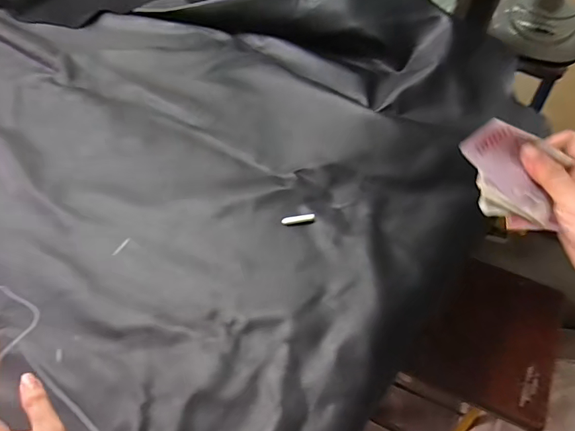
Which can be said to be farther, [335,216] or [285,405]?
[335,216]

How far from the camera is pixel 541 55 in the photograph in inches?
46.02

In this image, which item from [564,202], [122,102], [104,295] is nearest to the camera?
[564,202]

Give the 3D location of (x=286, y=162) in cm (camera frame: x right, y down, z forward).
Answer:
(-0.1, -8.3, 65.3)

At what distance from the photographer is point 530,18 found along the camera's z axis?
120.4 cm

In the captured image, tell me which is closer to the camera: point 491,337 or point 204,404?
point 204,404

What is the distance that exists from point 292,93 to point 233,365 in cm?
46.5

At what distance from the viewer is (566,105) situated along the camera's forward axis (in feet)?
6.681

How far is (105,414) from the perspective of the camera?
449 mm

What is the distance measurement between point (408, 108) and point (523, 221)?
426 millimetres

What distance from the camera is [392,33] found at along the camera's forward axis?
0.767m

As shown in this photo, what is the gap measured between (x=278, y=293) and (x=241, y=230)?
110 mm

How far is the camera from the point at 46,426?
370mm

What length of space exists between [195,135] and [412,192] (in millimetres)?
363

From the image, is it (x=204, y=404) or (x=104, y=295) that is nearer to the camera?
(x=204, y=404)

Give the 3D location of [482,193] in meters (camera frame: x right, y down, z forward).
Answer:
(0.159, -0.018, 0.333)

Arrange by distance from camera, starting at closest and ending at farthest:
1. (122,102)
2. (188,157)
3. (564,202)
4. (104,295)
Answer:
(564,202) → (104,295) → (188,157) → (122,102)

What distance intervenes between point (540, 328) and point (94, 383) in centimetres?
82.3

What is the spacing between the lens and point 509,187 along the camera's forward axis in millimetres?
339

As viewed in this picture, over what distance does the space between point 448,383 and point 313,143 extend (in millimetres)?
541

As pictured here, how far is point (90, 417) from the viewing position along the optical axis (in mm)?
449

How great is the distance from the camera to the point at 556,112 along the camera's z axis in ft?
6.724

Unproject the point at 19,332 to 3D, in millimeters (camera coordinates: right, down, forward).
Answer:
(-324, 141, 508)
